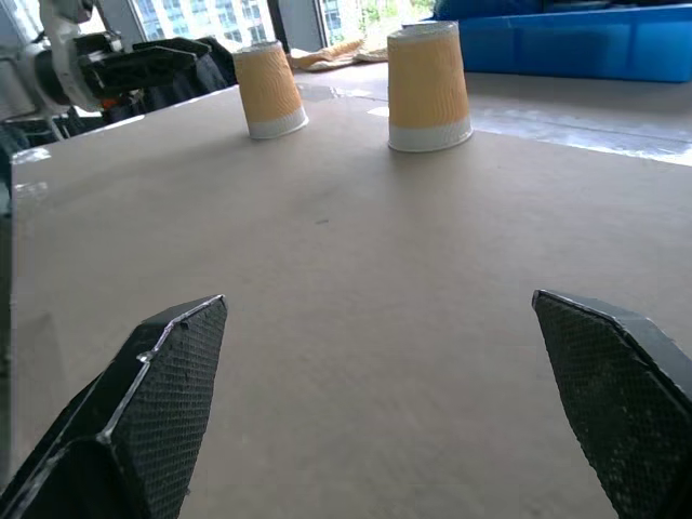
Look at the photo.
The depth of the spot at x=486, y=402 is 6in.
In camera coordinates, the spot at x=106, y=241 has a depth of 13in.
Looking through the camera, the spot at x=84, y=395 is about 3in away.
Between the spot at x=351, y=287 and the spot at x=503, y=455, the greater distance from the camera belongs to the spot at x=351, y=287.
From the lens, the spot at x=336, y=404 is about 6in away.
